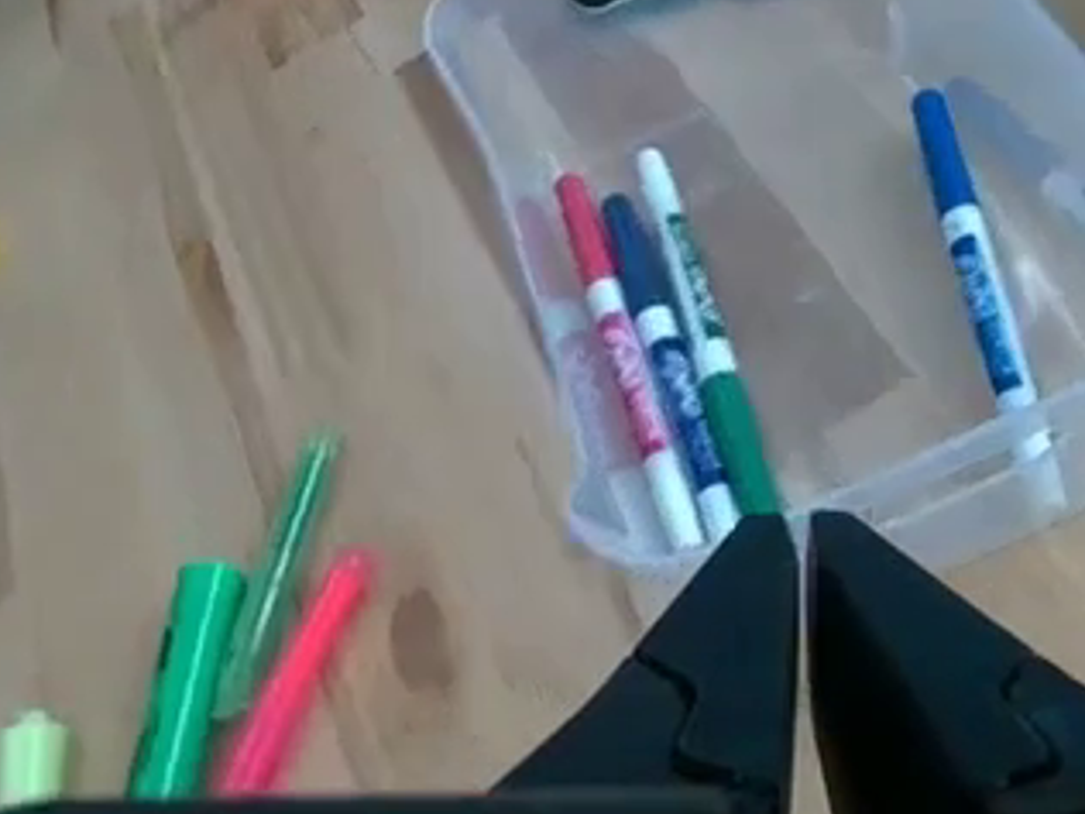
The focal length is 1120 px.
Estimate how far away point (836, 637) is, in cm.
8.5
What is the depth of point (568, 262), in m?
0.36
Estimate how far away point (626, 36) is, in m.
0.40
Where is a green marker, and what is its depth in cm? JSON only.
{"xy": [262, 619], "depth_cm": 31.2}
